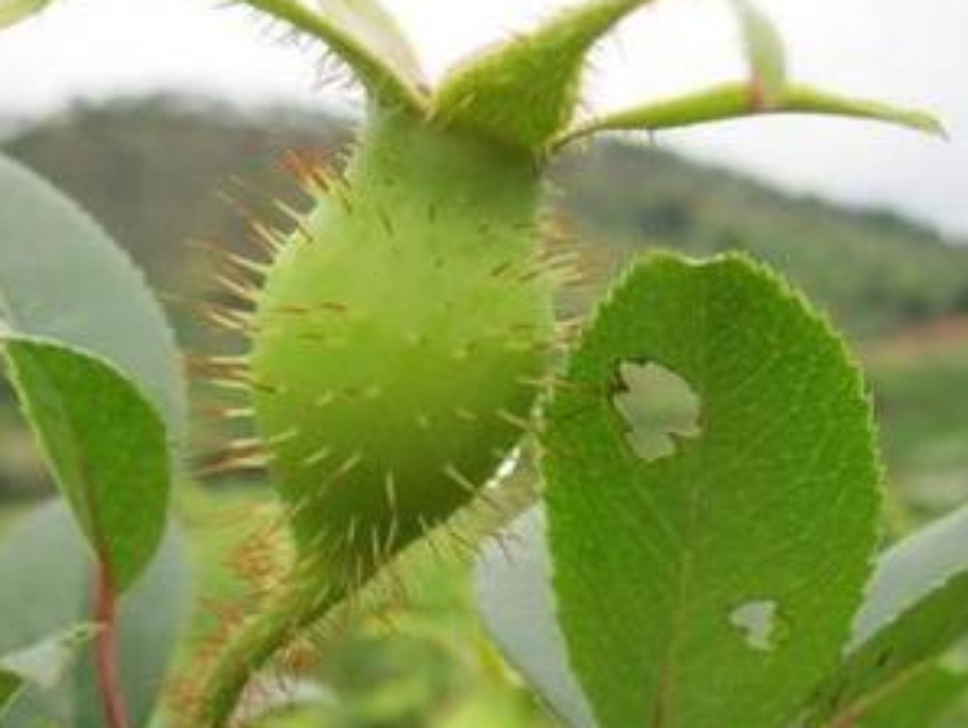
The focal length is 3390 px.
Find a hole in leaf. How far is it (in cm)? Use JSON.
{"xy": [654, 407], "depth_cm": 22.2}
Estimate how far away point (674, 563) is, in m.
0.227
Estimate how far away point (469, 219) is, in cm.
22.3
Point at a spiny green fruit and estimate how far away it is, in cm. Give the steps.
Location: (401, 339)
Endpoints: (336, 570), (459, 134)
Span in the image = sqrt((459 - 336)^2 + (570 - 134)^2) = 453 px
True span ≈ 3.0 cm
Distance from the camera = focal length * true span / span in the image = 3390 * 3.0 / 453 = 22.5 cm
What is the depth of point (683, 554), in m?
0.226
